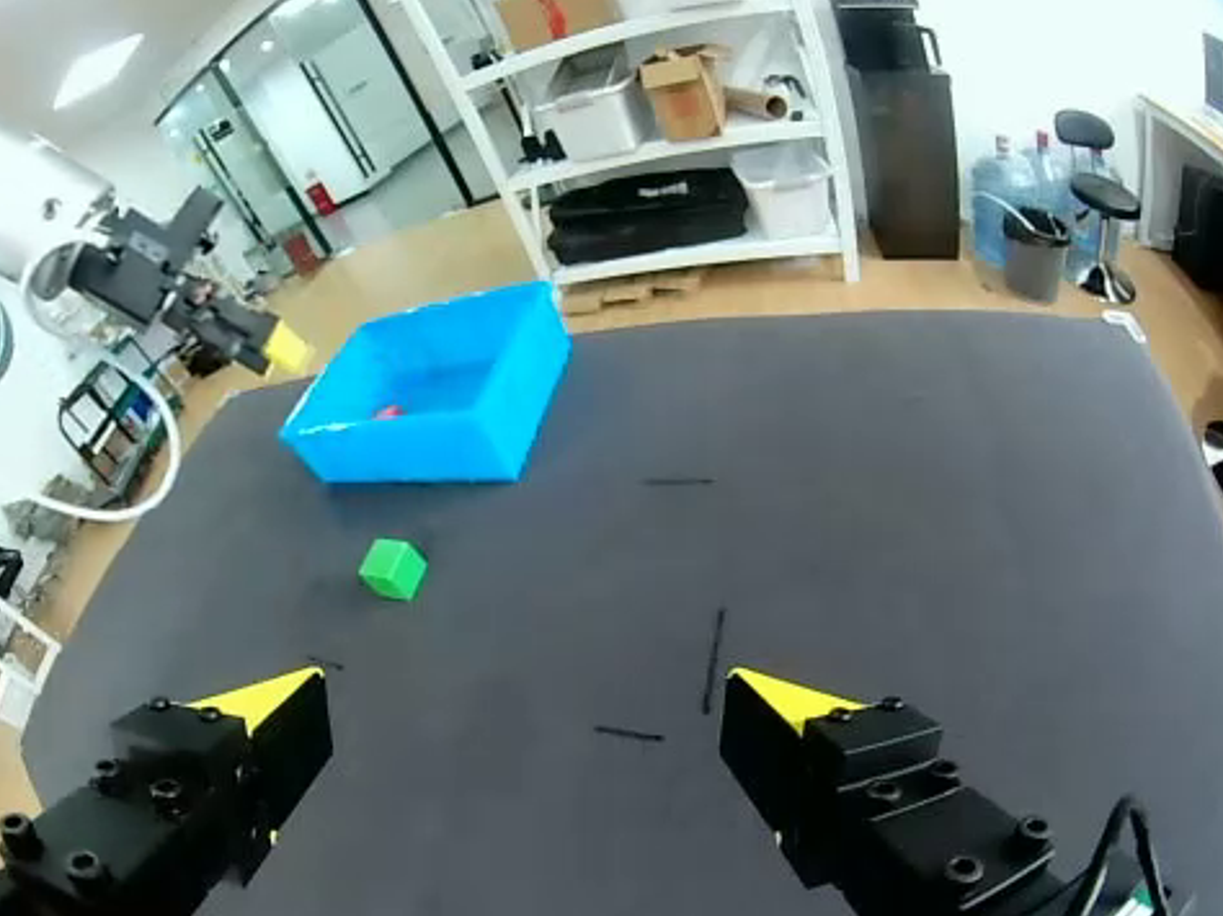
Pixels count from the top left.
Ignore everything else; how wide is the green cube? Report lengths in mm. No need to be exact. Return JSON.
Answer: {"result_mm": 46}
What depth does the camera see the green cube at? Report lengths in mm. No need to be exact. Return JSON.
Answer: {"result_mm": 354}
